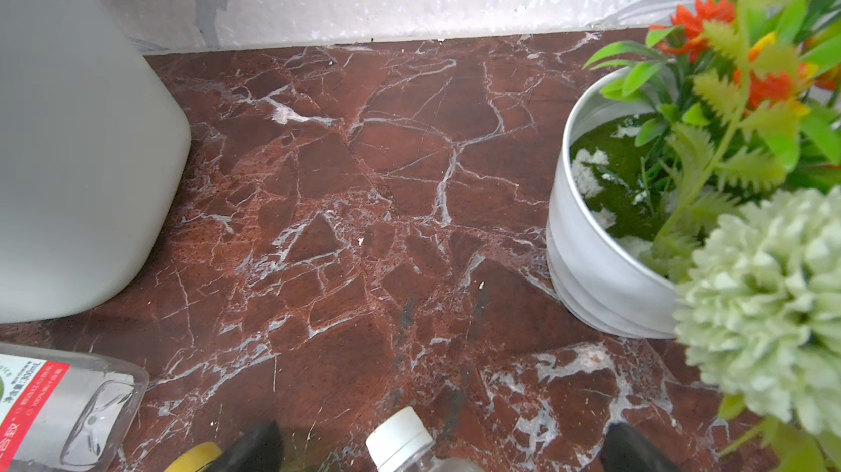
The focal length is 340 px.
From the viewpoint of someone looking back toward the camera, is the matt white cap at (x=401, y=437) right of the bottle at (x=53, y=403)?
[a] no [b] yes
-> a
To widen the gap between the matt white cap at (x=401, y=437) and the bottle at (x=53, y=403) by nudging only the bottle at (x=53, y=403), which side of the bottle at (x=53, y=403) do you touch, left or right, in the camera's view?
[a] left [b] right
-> b
